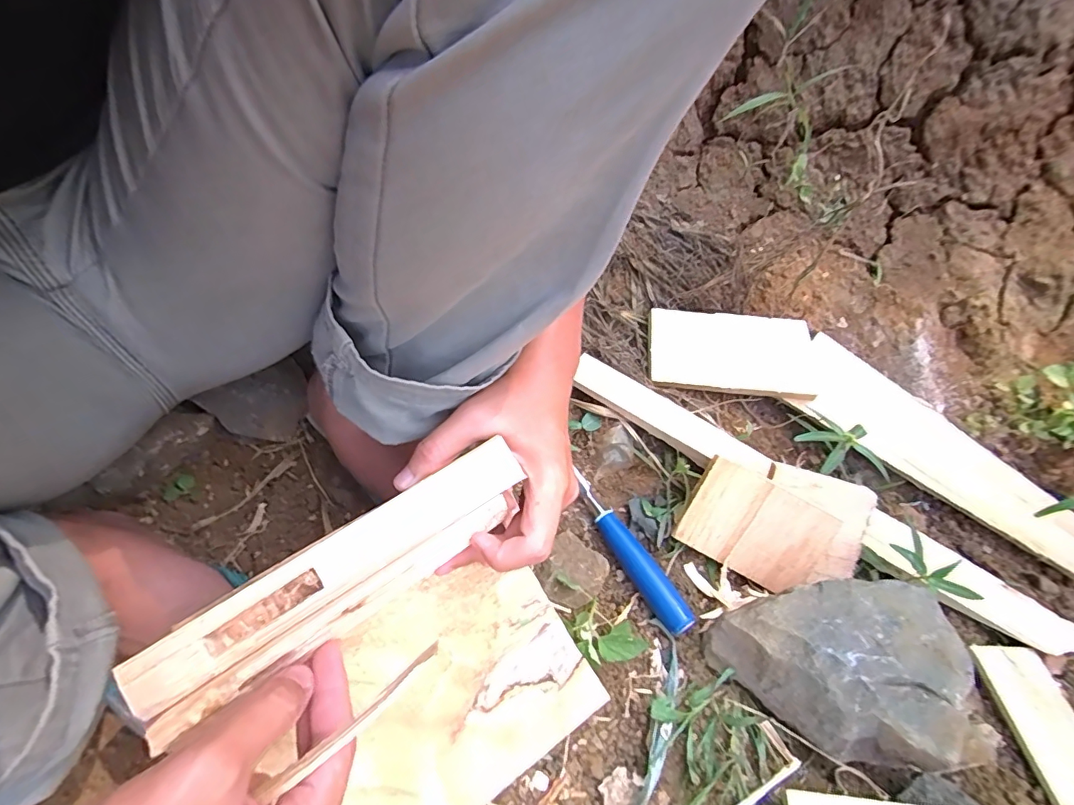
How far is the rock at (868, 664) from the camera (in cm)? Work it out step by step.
Edges: (708, 664), (974, 664)
Actual span ~ 18.6 cm
Span in the image = 974 - 708 = 266 px
Focal length ~ 500 px
Distance from the camera = focal length * actual span / span in the image = 500 * 18.6 / 266 = 35.0 cm
